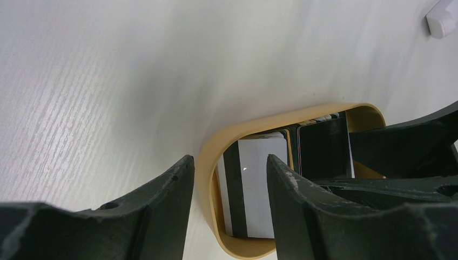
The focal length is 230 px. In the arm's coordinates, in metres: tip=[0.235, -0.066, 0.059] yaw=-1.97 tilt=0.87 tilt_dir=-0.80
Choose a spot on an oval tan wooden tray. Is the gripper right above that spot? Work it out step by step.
Oval tan wooden tray: at (364, 117)
Where the gripper would land: (220, 155)
Offset right in the picture ≈ 0.158 m
Offset up in the picture ≈ 0.022 m
Picture right, in the arm's axes = (cos(yaw), sin(yaw)) = (cos(-1.97), sin(-1.97)) = (-0.389, -0.921)
Picture up, in the arm's axes = (-sin(yaw), cos(yaw)) = (0.921, -0.389)
Move = offset right × picture right + offset up × picture up = 0.158 × (-0.389, -0.921) + 0.022 × (0.921, -0.389) = (-0.041, -0.154) m
Target = tip + move = (0.235, -0.066) + (-0.041, -0.154) = (0.194, -0.220) m
Length of the move = √((-0.041)² + (-0.154)²) = 0.159 m
Lined up (within 0.02 m)? 0.159 ≥ 0.02, so no
